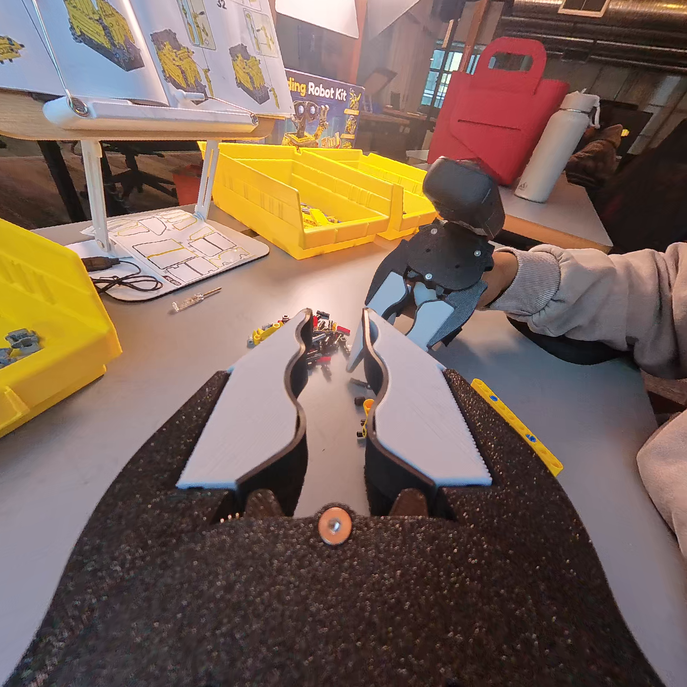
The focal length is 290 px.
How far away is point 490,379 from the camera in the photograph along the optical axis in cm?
31.4

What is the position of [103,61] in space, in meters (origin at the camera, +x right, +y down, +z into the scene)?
(-0.194, -0.229, 0.234)

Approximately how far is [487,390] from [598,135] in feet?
14.860

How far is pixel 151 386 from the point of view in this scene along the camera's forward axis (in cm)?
23.8

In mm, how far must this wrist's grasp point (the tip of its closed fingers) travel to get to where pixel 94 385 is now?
218

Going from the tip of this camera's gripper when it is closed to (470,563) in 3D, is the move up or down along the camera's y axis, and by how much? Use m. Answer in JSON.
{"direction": "down", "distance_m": 0.051}

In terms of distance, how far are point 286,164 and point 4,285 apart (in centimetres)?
54.3

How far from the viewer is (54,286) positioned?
0.674ft

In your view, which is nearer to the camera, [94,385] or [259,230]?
[94,385]

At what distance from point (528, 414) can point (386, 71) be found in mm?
832

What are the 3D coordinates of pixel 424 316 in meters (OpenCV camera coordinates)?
(0.072, -0.024, 0.254)

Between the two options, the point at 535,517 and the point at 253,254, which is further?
the point at 253,254

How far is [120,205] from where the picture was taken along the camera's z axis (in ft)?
4.991

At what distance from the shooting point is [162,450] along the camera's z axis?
0.227 feet

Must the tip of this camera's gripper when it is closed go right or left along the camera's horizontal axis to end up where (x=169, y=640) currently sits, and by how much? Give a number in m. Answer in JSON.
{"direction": "left", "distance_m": 0.024}

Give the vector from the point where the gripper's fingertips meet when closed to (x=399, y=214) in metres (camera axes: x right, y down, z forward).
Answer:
(0.103, -0.222, 0.376)

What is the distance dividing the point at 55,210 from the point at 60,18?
2.486 m

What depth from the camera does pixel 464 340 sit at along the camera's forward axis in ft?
1.188

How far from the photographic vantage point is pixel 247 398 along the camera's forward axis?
8.4 cm

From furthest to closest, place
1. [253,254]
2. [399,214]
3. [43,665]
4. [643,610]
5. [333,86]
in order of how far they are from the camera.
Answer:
[333,86]
[399,214]
[253,254]
[643,610]
[43,665]

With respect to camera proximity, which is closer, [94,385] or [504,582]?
[504,582]

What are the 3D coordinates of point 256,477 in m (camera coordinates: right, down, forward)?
(-0.019, 0.030, 0.064)

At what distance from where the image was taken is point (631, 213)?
3.310 ft

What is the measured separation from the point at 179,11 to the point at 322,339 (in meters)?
0.348

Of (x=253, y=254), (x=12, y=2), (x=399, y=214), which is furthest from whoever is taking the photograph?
(x=399, y=214)

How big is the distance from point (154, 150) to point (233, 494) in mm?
2394

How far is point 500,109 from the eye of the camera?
0.858 metres
